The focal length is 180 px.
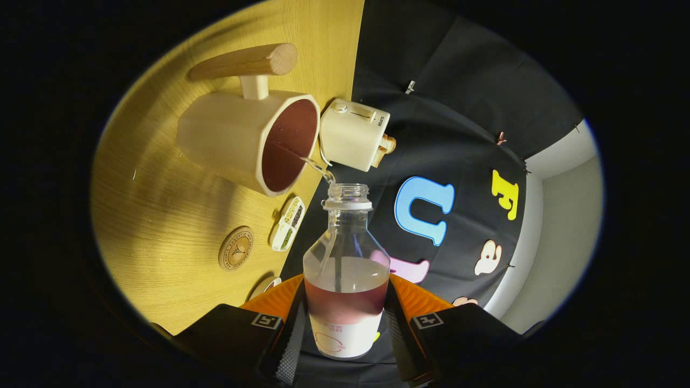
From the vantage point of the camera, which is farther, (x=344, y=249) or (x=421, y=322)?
(x=344, y=249)

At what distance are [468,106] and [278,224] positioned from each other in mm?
1203

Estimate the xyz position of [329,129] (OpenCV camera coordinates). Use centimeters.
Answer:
(-4.6, -18.7, 37.1)

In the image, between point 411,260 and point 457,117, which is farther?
point 457,117

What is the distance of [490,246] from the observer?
0.752 metres

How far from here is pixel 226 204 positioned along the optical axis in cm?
18.6

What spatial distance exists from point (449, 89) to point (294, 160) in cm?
107.0

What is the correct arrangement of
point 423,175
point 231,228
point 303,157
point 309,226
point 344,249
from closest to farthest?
point 344,249 < point 303,157 < point 231,228 < point 309,226 < point 423,175

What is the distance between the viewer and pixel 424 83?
27.85 inches

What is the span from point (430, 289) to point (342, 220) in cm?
83.2

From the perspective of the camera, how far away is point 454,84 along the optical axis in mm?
633

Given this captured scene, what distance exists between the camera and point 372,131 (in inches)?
14.28

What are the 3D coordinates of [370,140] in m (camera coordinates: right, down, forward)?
(0.047, -0.157, 0.374)

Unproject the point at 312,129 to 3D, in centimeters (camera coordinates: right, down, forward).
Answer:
(-3.0, -6.5, 12.8)

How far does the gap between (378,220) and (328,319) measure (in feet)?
2.089

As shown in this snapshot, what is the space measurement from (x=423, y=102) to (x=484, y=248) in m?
1.026

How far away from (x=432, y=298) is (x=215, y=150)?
17.0 centimetres

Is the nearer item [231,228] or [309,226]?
[231,228]

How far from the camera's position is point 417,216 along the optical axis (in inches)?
29.00

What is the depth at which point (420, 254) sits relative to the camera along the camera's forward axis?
0.705 m

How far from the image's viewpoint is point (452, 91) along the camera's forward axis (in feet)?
2.257

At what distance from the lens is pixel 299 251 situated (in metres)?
0.653

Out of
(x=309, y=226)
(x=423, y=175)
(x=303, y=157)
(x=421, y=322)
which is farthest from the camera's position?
(x=423, y=175)
